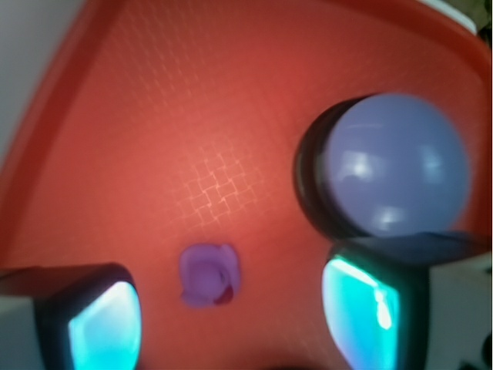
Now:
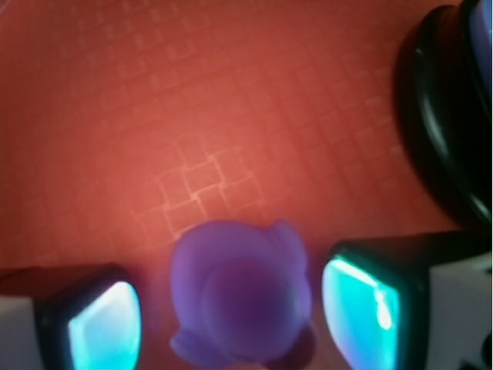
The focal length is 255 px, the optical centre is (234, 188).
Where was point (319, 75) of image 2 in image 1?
[258, 153]
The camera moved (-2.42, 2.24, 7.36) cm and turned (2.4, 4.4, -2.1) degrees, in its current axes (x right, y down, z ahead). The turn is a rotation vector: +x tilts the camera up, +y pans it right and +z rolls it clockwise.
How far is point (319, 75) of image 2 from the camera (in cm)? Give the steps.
In image 1: (258, 153)
Lens distortion: small
Without the rotation = (258, 153) rotated by (-2.4, -4.4, 2.1) degrees = (239, 164)
Disparity in y = 164 - 75 = 89 px
Pixels from centre = 164 - 188 = -24 px
Depth = (focal length * move down - pixels from centre * move ahead) / disparity = (255 * 2.24 - (-24) * 7.36) / 89 = (571.2 - (-176.64)) / 89 = 747.84 / 89 = 8.4 cm
